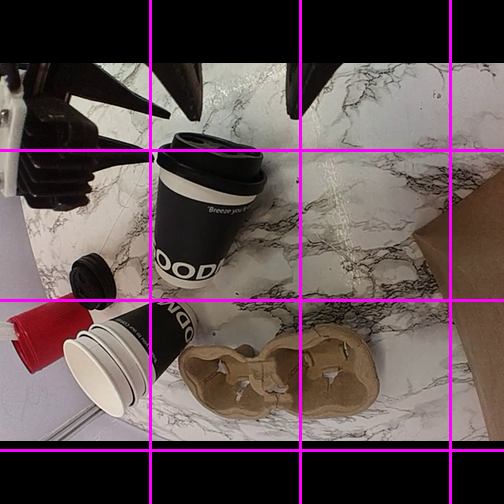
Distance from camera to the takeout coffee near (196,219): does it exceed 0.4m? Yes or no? No
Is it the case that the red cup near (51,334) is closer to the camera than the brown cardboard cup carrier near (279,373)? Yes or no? No
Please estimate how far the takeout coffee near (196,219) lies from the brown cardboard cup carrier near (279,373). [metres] 0.162
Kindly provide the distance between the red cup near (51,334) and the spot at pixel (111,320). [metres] 0.250
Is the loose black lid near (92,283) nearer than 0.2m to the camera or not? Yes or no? No
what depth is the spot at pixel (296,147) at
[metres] 0.214
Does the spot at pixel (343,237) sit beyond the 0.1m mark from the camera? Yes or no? Yes
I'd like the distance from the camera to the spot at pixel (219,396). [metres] 0.294
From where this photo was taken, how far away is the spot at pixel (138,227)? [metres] 0.316
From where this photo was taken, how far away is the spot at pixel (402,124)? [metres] 0.173
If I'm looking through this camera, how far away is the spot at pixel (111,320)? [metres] 0.237
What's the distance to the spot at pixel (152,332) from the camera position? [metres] 0.244
